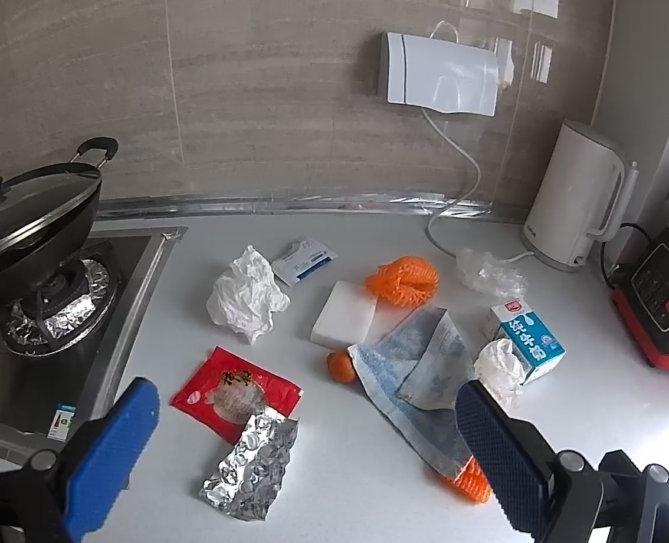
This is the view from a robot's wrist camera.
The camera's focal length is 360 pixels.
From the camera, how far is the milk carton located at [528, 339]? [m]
0.399 metres.
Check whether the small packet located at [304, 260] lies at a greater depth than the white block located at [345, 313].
Yep.
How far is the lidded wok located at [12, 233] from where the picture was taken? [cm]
25.2 centimetres.
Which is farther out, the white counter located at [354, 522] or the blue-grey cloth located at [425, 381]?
The blue-grey cloth.
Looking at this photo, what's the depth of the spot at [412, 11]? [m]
0.449 metres.
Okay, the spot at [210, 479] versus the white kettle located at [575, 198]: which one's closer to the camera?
The spot at [210, 479].
